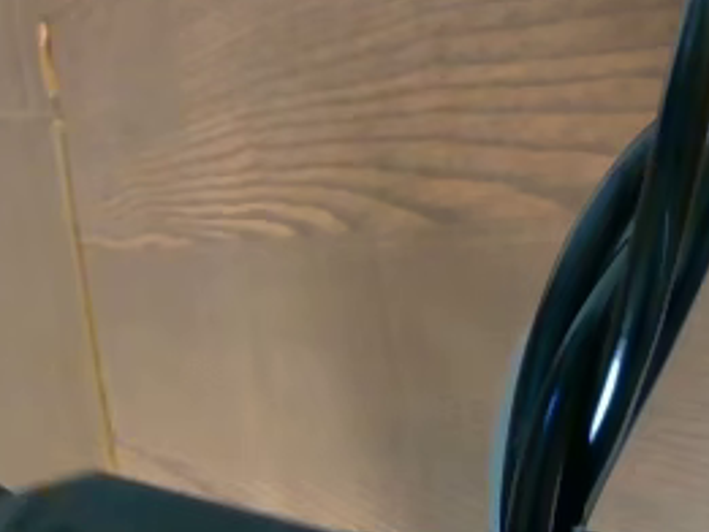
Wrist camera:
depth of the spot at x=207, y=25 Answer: 0.591m
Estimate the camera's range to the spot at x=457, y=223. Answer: 0.391m
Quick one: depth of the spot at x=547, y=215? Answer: 0.341m
